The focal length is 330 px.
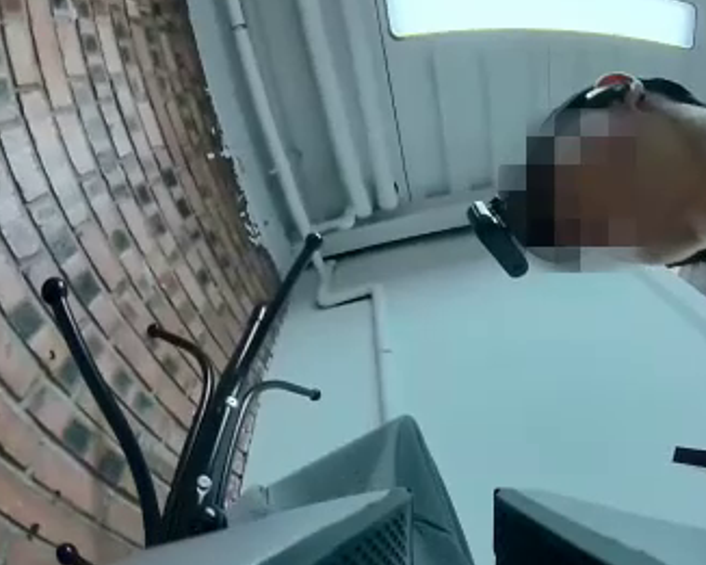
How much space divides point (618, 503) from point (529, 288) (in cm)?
77.0

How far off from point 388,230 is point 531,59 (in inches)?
42.86

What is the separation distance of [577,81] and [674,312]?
1289 mm

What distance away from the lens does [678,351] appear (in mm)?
570

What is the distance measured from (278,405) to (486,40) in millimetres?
1708

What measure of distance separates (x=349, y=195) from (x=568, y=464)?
126.2cm

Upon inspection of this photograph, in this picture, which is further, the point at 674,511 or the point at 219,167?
the point at 219,167

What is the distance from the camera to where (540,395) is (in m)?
0.65

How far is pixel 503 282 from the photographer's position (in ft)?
3.59

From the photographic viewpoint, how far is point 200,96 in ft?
3.30

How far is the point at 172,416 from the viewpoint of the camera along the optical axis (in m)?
0.61

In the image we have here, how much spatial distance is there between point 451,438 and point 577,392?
1.074 ft

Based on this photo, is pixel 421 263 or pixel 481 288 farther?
pixel 421 263

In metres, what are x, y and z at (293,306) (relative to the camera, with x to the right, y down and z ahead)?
(-0.245, 0.095, 1.382)

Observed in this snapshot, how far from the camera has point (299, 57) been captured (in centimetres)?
139.8

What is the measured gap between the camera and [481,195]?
1.52m

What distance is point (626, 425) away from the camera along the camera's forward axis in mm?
487

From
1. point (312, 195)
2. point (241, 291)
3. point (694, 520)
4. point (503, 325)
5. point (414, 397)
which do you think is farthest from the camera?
point (312, 195)

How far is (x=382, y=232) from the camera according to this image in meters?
1.55

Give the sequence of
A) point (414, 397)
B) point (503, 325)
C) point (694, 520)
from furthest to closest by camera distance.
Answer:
1. point (503, 325)
2. point (414, 397)
3. point (694, 520)

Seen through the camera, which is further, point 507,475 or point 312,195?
point 312,195

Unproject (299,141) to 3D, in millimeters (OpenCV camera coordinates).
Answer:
(-269, -668, 1583)

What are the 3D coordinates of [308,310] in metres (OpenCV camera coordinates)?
(-0.175, 0.108, 1.311)
